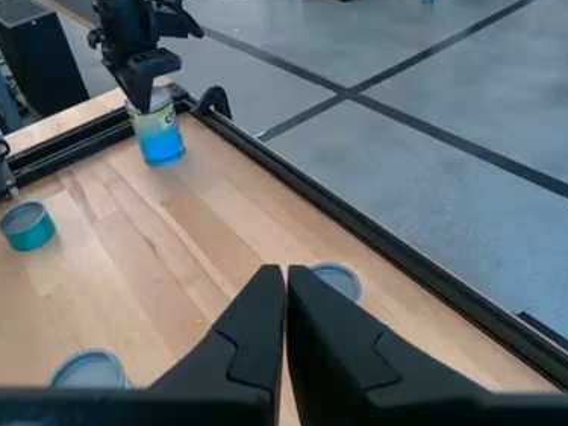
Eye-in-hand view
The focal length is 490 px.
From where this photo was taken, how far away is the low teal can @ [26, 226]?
approx. 641 millimetres
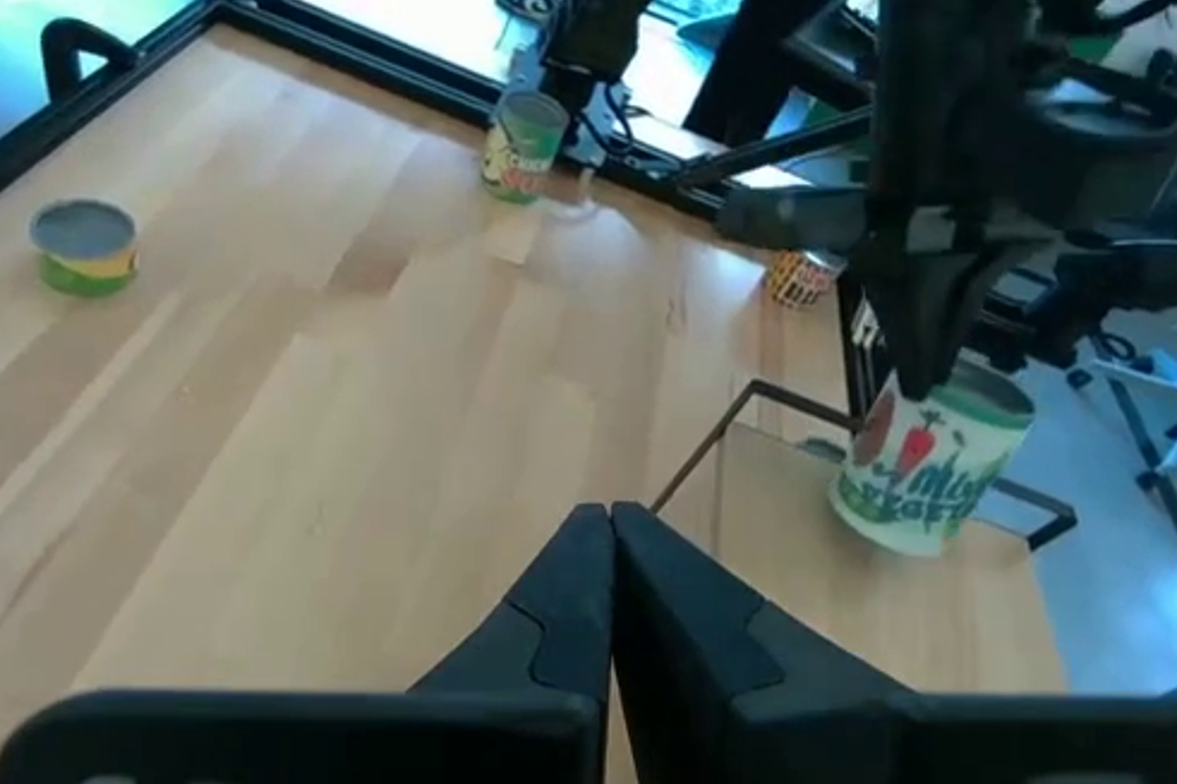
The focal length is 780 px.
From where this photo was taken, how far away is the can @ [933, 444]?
approx. 350 millimetres
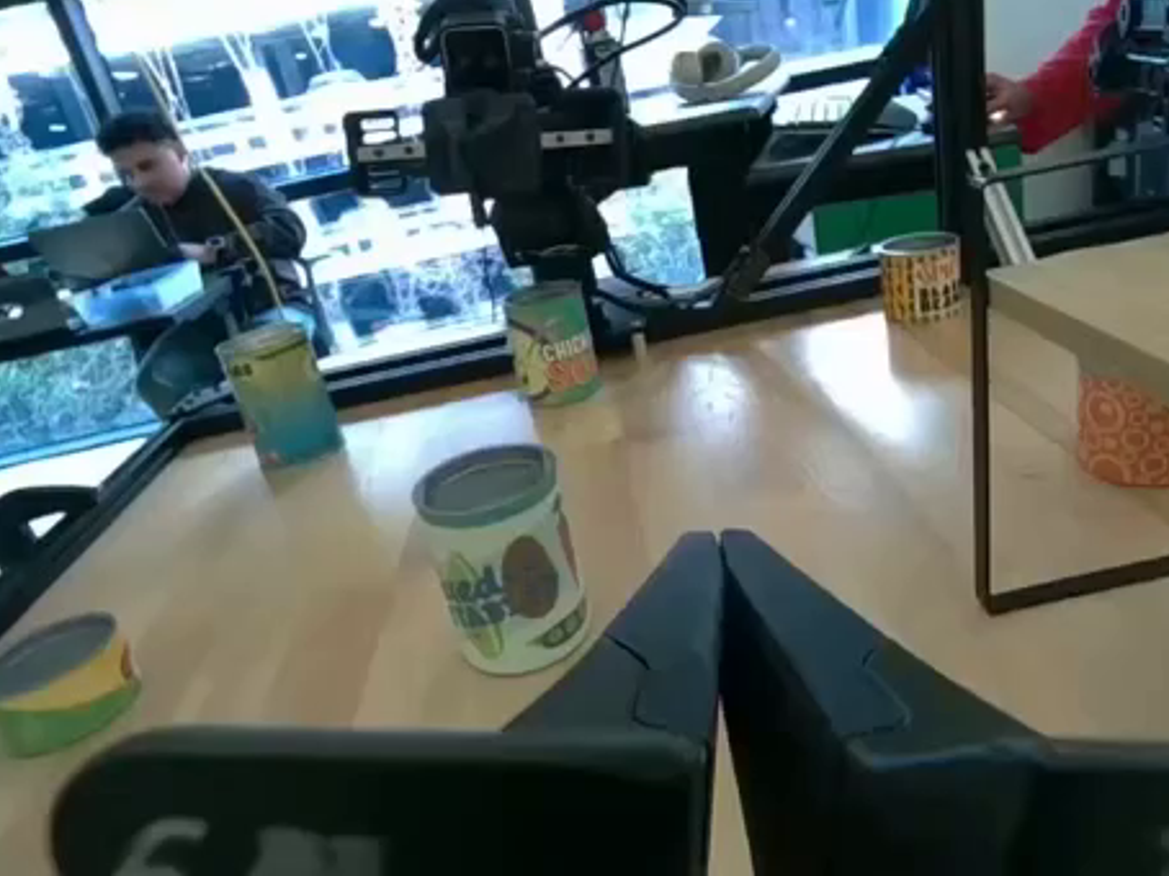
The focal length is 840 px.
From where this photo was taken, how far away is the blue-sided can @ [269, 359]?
approx. 625 millimetres
